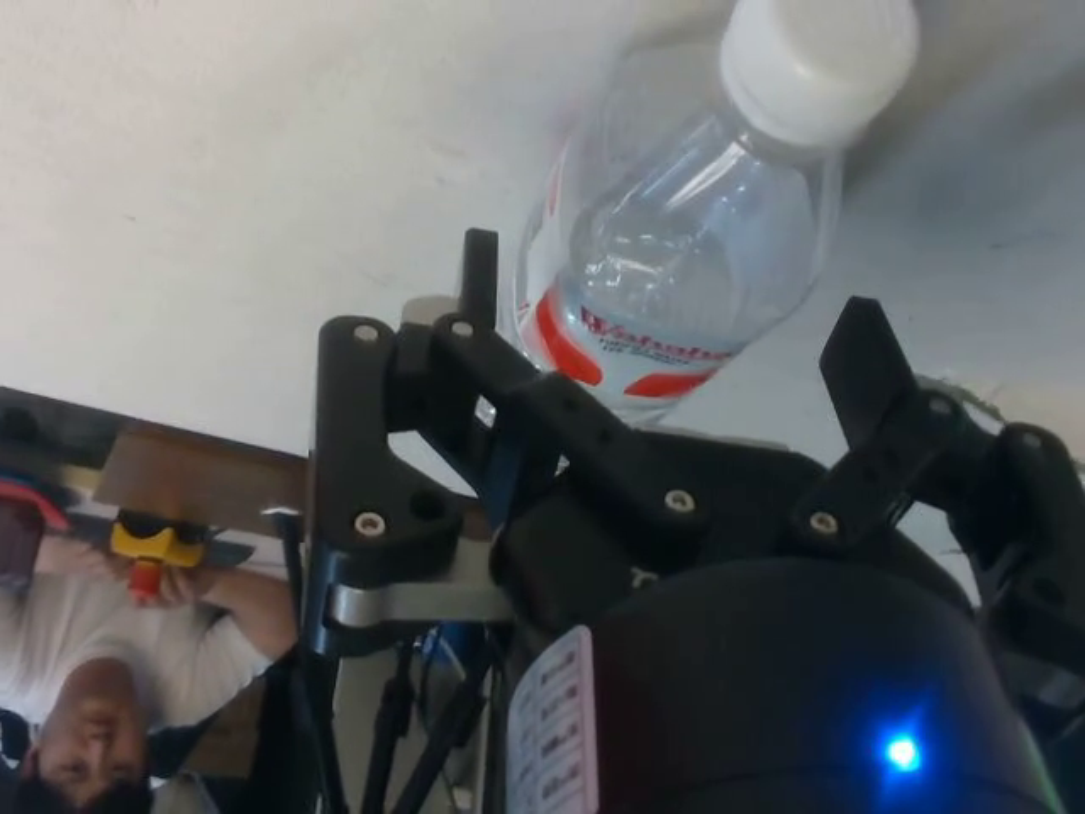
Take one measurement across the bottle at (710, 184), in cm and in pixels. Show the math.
Real span ≈ 6.4 cm
Edge pixels: (579, 126), (831, 239)
Apparent span = √((831 − 579)² + (239 − 126)²) = 276 px
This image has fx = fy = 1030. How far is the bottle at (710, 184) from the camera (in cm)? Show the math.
Distance = focal length × real span / apparent span = 1030 × 6.4 / 276 = 23.9 cm
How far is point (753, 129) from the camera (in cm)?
19.0
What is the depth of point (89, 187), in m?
0.34
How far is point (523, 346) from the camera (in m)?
0.28
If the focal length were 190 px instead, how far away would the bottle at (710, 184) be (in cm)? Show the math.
Distance = focal length × real span / apparent span = 190 × 6.4 / 276 = 4.4 cm
